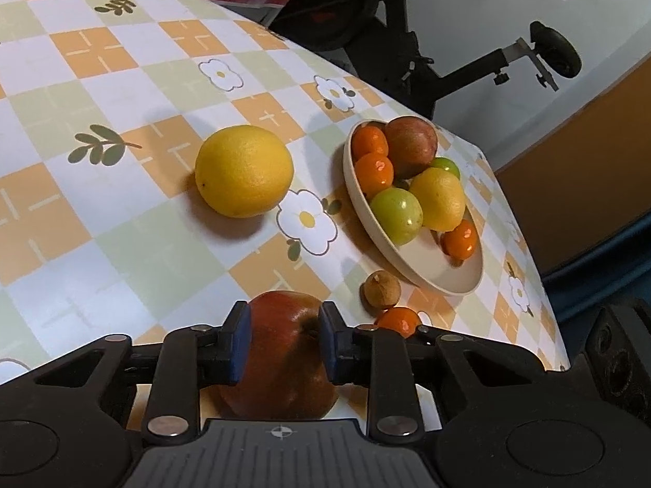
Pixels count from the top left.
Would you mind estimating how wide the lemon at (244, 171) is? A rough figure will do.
2 in

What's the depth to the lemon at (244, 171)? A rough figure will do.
8 in

